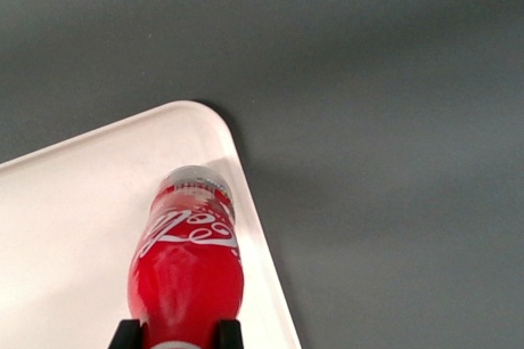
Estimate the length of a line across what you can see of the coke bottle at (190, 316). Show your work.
True size ≈ 3.9 cm
Edge pixels: (132, 316), (234, 317)
Size in the image = sqrt((234 - 132)^2 + (317 - 316)^2) = 102 px
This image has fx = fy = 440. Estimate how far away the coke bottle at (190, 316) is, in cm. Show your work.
Distance from the camera = focal length * true size / size in the image = 440 * 3.9 / 102 = 16.8 cm
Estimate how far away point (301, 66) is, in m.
0.298
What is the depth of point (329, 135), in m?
0.305
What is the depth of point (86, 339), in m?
0.346
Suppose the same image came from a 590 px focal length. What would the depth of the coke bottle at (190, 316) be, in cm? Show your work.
Distance from the camera = focal length * true size / size in the image = 590 * 3.9 / 102 = 22.6 cm
